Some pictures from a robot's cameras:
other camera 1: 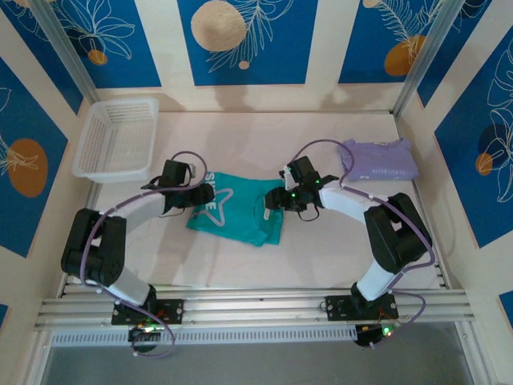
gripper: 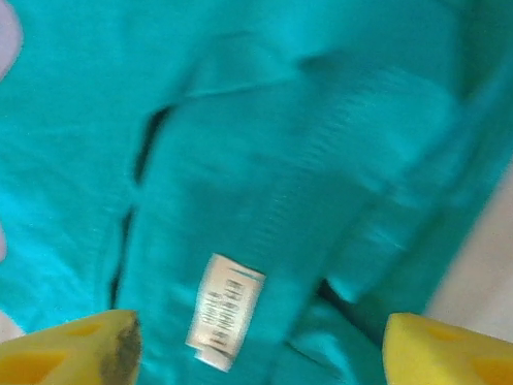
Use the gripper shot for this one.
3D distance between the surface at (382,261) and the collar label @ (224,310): 5.2 cm.
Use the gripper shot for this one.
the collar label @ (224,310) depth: 13.2 cm.
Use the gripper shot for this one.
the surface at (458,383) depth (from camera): 6.2 cm.
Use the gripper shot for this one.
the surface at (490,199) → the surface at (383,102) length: 3.9 cm.
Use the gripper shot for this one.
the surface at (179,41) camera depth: 13.1 cm.
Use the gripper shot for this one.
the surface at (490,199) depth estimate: 10.8 cm.
